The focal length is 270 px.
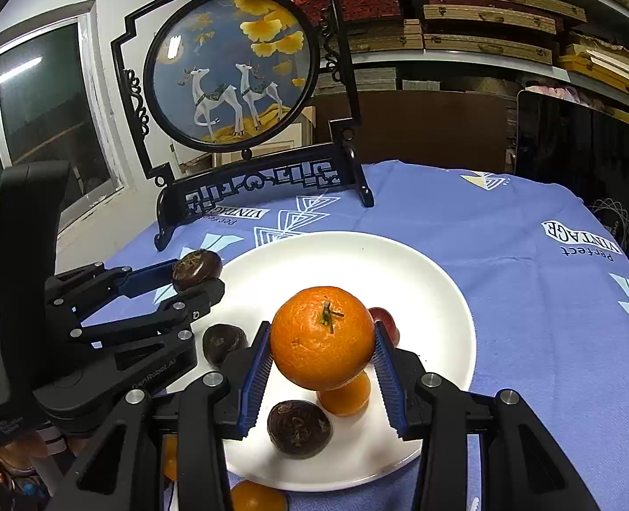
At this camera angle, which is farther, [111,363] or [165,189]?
[165,189]

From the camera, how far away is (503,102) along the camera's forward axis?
708 mm

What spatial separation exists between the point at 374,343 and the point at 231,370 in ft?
0.19

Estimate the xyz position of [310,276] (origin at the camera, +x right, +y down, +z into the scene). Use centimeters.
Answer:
(-0.4, 2.3, 29.2)

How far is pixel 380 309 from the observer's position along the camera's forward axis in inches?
7.66

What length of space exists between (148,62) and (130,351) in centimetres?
48.4

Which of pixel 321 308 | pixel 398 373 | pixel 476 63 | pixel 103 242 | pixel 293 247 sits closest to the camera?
pixel 398 373

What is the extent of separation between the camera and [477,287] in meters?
0.24

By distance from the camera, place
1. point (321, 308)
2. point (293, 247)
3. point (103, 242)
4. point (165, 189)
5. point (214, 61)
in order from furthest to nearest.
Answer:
point (103, 242), point (165, 189), point (214, 61), point (293, 247), point (321, 308)

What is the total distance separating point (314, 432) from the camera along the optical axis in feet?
0.46

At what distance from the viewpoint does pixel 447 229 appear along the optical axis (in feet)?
1.08

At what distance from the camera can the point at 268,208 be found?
18.91 inches

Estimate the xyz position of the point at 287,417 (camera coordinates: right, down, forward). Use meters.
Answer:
(-0.018, 0.102, 0.150)

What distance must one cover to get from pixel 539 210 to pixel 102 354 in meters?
0.52

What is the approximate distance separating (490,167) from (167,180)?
107.6 cm

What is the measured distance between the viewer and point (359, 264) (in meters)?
0.29

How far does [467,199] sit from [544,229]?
0.15 m

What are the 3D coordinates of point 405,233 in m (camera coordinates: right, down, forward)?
(0.120, -0.029, 0.343)

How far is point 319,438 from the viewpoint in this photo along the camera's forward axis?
0.14 m

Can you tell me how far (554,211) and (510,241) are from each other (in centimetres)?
15.2

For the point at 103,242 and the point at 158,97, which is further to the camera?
the point at 103,242

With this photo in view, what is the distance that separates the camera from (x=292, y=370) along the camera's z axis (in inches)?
3.77

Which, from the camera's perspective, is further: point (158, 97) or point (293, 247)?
point (158, 97)
